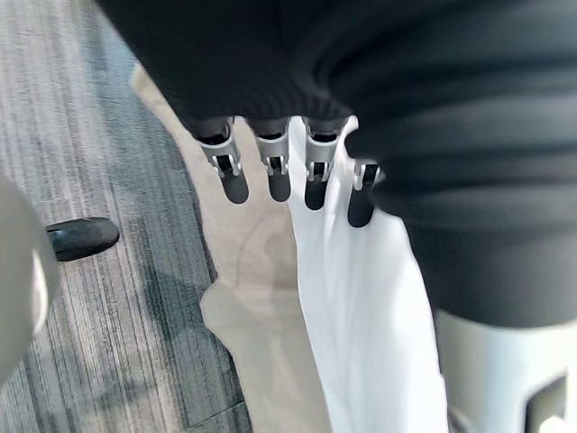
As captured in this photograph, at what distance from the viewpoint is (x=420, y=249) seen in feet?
0.212

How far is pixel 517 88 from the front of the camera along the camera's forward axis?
0.043 meters

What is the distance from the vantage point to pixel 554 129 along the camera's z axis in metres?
0.044

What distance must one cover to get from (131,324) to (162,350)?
7.7 centimetres

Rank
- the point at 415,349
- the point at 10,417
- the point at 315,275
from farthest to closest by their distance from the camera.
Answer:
the point at 10,417
the point at 315,275
the point at 415,349

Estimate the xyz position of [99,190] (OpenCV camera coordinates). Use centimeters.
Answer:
(-35.5, -6.2, 49.5)

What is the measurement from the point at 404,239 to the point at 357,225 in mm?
24

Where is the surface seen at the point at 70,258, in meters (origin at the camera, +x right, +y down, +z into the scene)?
(-0.377, 0.056, 0.457)

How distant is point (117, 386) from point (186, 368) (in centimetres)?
11.4

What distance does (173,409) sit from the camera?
20.44 inches

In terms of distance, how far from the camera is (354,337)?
0.143 metres

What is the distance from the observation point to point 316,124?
0.105 metres

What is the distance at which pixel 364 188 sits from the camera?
128 millimetres

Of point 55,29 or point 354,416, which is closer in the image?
point 354,416

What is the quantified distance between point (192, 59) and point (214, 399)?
0.641m

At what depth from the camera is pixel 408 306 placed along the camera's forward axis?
127 millimetres

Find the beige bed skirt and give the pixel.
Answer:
(252, 290)

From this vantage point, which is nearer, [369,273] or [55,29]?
[369,273]
